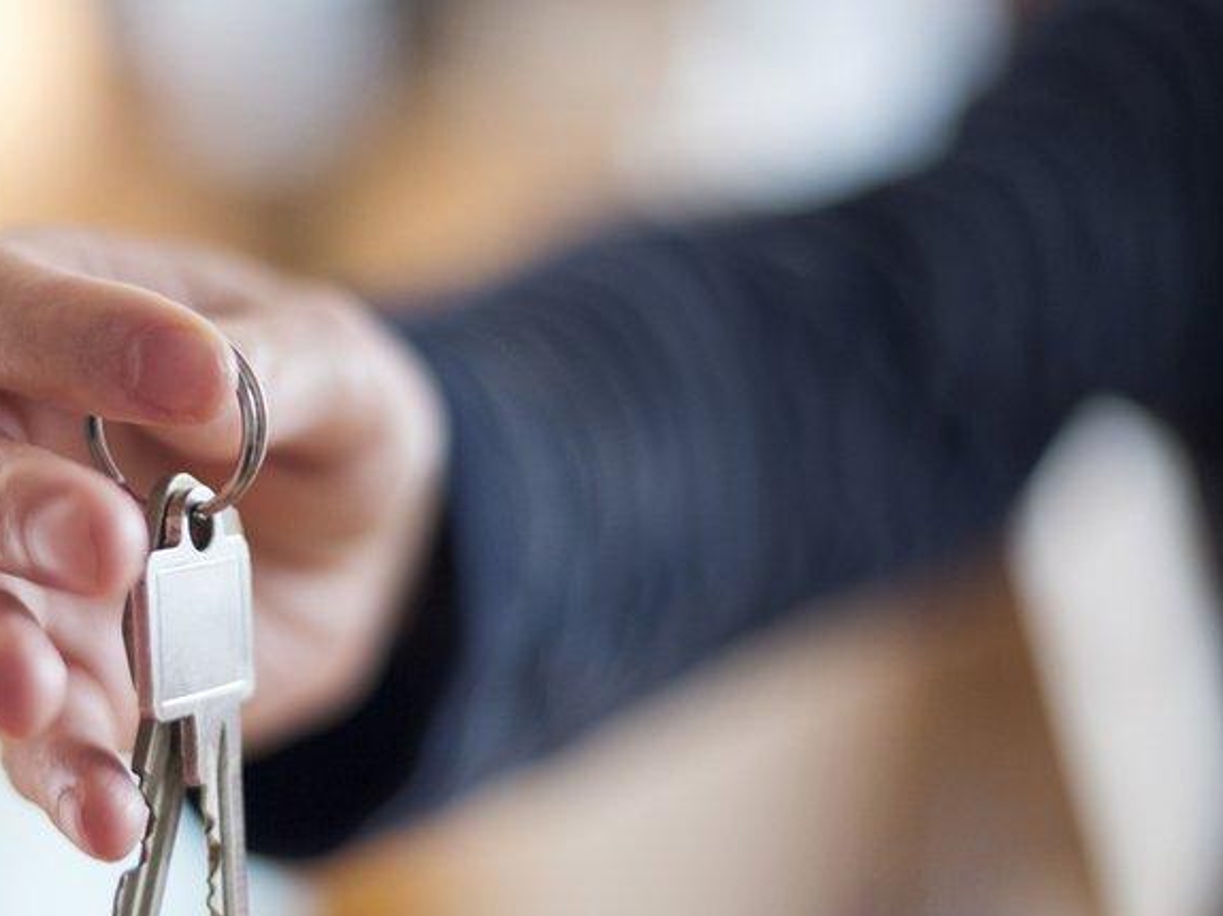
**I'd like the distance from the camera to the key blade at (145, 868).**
500 millimetres

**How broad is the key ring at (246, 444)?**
25 millimetres

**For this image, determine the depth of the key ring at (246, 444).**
501 millimetres

